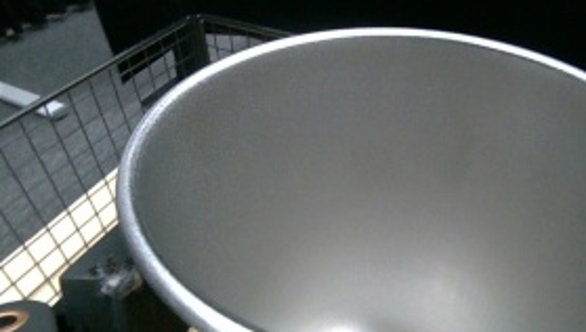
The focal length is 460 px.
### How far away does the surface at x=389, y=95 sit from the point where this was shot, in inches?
3.7 inches

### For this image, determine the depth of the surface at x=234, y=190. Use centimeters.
9.2 centimeters

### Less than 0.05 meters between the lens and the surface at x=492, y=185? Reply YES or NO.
NO

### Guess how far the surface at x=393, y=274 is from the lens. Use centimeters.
12.4 centimeters

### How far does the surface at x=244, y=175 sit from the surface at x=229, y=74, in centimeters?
2.1 centimeters

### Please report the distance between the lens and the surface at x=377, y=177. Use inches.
4.1 inches

